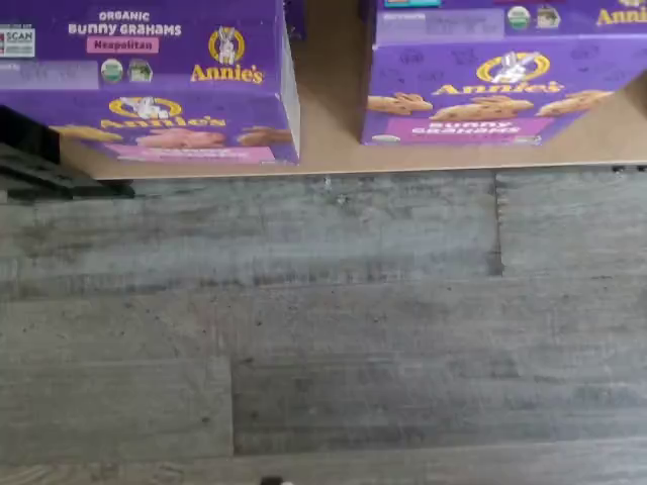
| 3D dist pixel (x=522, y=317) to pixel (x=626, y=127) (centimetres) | 17.4 |
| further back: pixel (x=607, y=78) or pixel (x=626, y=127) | pixel (x=626, y=127) |
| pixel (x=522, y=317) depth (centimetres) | 52.9 |
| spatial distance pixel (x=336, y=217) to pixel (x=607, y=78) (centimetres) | 26.7 |
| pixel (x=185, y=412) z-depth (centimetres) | 53.0 |
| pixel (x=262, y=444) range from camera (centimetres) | 52.7 |
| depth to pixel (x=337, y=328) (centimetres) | 53.1 |
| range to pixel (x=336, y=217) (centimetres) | 53.8 |
